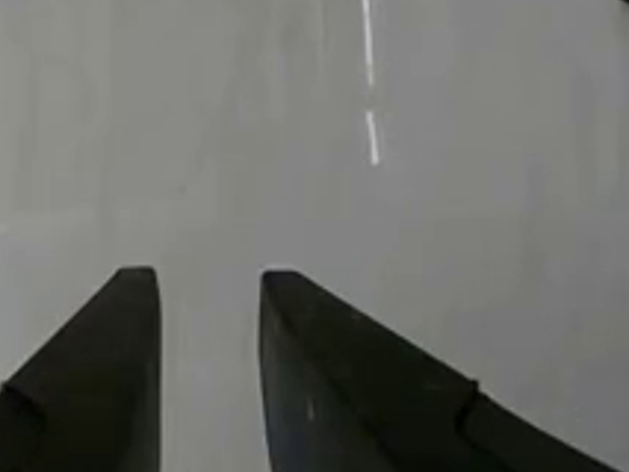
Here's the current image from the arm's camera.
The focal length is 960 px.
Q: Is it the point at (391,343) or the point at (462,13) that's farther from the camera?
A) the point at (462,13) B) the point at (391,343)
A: A) the point at (462,13)
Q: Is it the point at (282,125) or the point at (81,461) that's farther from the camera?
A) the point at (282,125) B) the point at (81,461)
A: A) the point at (282,125)
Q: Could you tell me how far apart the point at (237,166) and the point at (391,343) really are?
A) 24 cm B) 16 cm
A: B) 16 cm
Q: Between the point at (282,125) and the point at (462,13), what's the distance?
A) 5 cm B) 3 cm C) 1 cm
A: A) 5 cm
